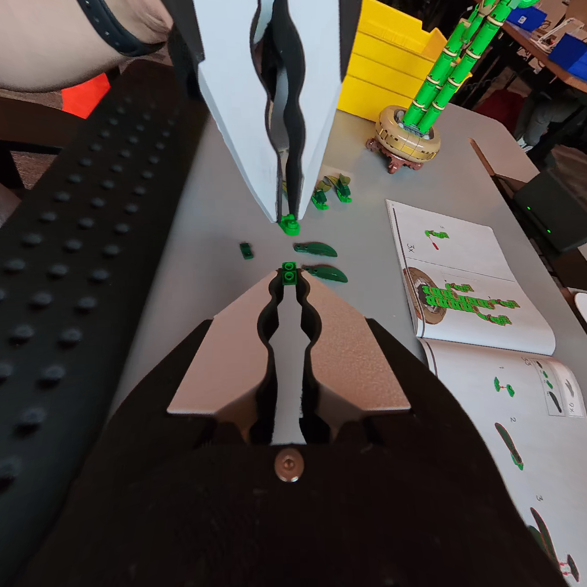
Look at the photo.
the two-stud plate at [289, 274] depth estimate: 133 millimeters.
closer to camera (point [109, 79] vs point [383, 267]): Point [383, 267].
depth of point [407, 325]: 244 millimeters.
further back: point [298, 35] or point [259, 478]: Point [298, 35].
point [97, 116] depth (from camera): 239 millimeters.
viewer distance to point [101, 207]: 192 millimeters.
